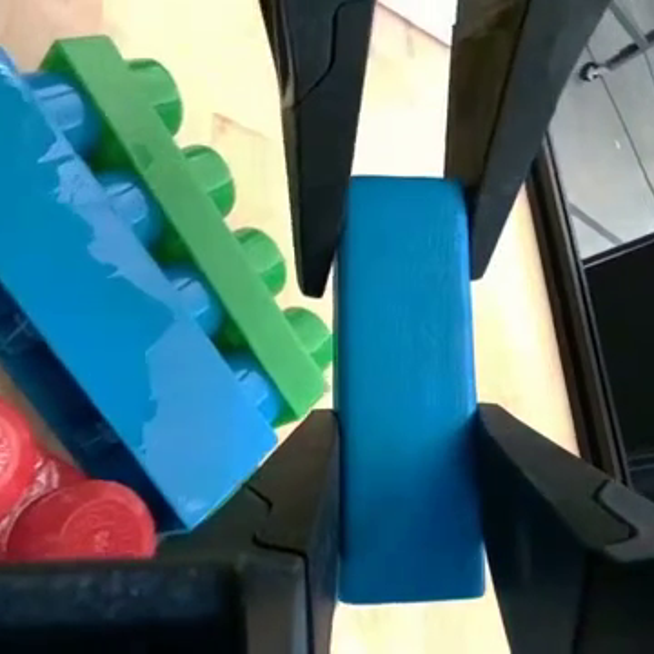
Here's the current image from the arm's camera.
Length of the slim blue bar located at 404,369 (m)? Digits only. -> 0.073
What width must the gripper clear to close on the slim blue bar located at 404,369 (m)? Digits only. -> 0.023
